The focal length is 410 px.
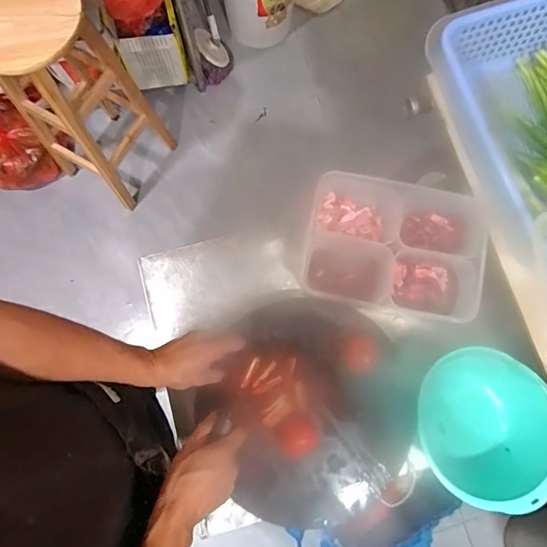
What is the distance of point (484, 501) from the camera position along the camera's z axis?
1.981 ft

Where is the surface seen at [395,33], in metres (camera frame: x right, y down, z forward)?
(0.497, -0.982, 1.660)

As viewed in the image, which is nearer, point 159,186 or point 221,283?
point 221,283

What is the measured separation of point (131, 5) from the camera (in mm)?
1140

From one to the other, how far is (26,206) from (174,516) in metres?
1.443

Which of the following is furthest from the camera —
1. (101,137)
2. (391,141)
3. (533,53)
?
(101,137)

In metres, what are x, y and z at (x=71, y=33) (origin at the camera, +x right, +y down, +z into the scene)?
(-0.443, -0.526, 0.896)

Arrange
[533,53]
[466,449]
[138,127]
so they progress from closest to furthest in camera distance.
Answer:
1. [466,449]
2. [533,53]
3. [138,127]

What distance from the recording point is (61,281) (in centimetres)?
147.6

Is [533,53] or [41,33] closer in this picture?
[533,53]

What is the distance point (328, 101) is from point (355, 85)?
0.418 feet

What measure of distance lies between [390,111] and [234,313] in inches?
44.74

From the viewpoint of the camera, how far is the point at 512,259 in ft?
2.133

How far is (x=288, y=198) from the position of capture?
1.490m

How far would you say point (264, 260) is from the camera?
73.4cm

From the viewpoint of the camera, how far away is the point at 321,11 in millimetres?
1708

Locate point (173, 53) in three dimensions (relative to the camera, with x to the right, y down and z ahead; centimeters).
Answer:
(-33.7, -74.1, 137.6)

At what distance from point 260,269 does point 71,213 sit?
1.116m

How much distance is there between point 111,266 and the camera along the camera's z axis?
1.496 meters

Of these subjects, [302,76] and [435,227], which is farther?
[302,76]

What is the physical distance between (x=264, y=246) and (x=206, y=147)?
957 mm

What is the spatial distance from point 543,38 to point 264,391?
798 millimetres

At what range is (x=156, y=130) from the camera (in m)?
1.435
